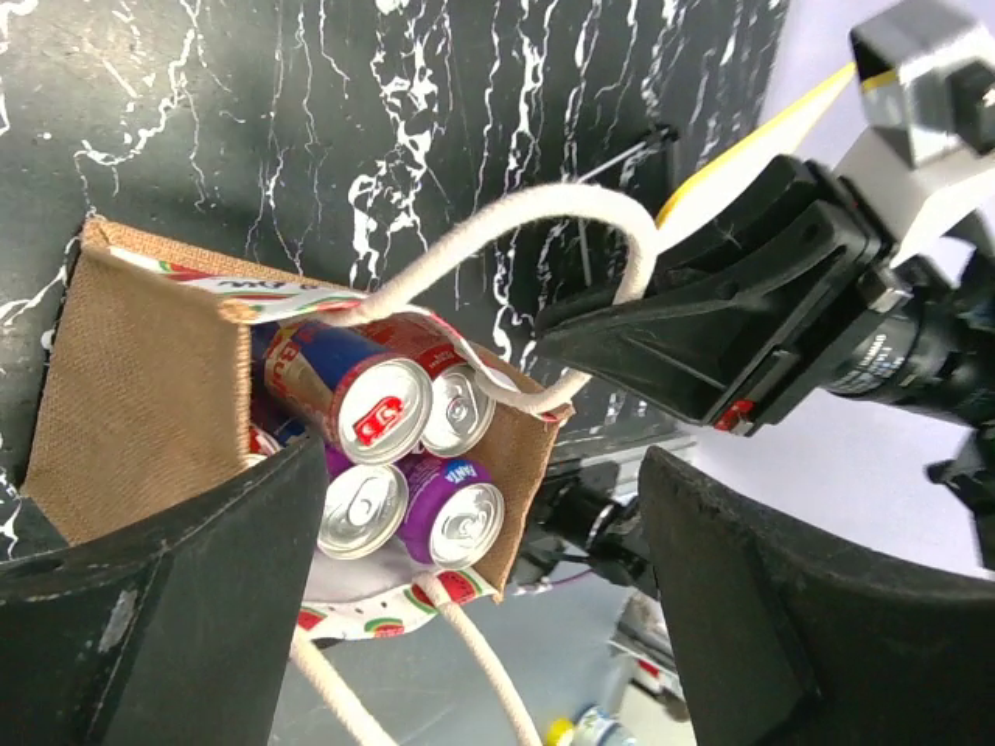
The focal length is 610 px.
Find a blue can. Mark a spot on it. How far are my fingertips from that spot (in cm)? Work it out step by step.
Where the fingertips would meet: pixel (479, 454), depth ≈ 14.9 cm
Blue can: pixel (361, 392), depth ≈ 25.7 cm
Ahead = object depth − fingertip depth = 25.7 − 14.9 = 10.8 cm
Right of the fingertips ≈ -5.1 cm
Down from the fingertips ≈ -1.2 cm
Total distance = √(ahead² + right² + down²) = √(10.8² + (-5.1)² + (-1.2)²) = 12.0 cm
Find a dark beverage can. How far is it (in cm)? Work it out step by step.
Location: (451, 527)
Edges: (450, 460), (450, 569)
Apparent size = 569 − 460 = 109 px
True size ≈ 6.1 cm
Distance from the camera = focal length × true size ÷ apparent size = 610 × 6.1 ÷ 109 = 34.1 cm
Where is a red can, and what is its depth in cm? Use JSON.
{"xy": [460, 415], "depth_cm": 32.9}
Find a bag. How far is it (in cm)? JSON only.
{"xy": [143, 418], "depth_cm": 23.6}
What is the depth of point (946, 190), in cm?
19.2
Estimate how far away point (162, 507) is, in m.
0.228
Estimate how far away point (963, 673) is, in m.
0.050
